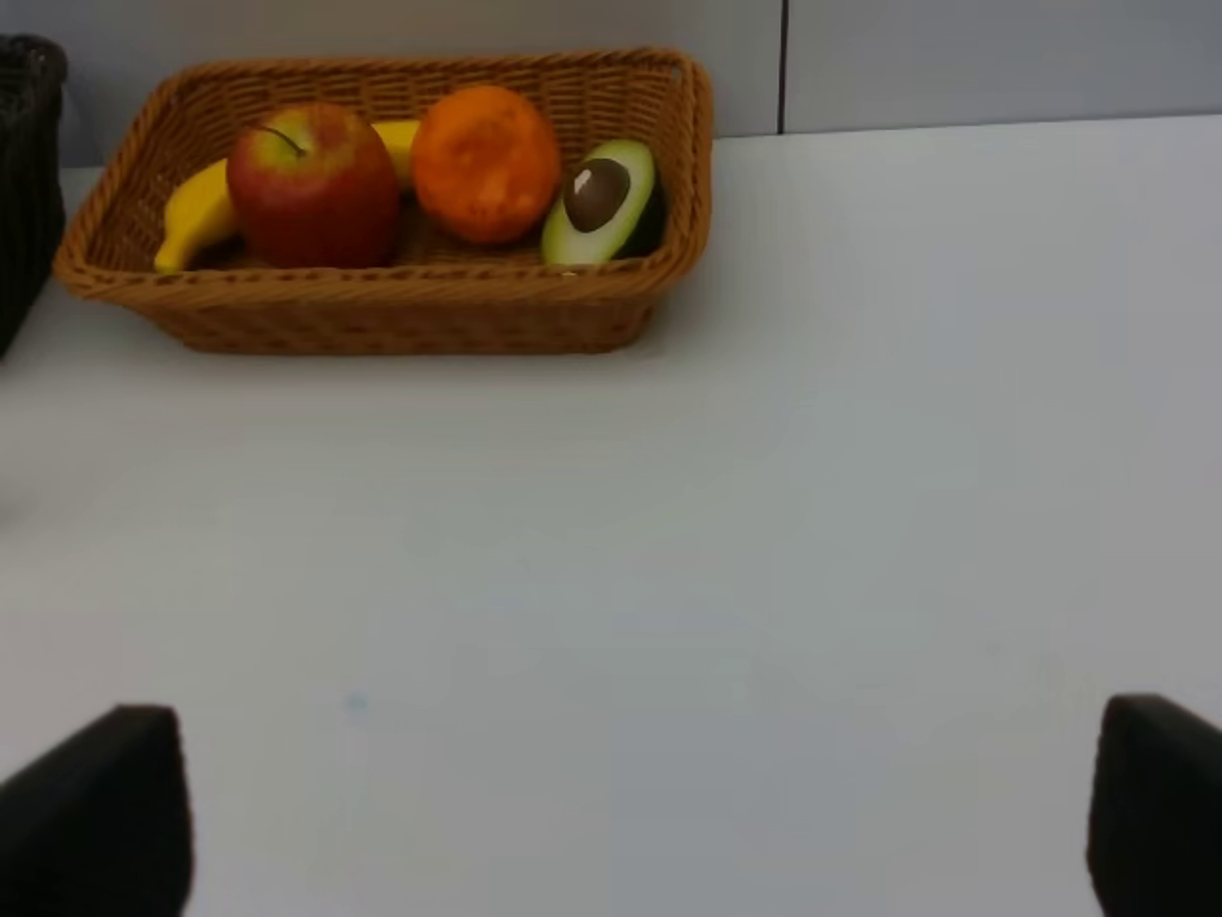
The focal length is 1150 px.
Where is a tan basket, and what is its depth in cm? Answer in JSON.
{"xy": [380, 316], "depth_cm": 51.9}
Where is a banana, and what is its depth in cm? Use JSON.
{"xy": [191, 211], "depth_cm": 55.7}
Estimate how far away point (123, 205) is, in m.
0.554
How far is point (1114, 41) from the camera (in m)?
0.611
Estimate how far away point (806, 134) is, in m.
0.659
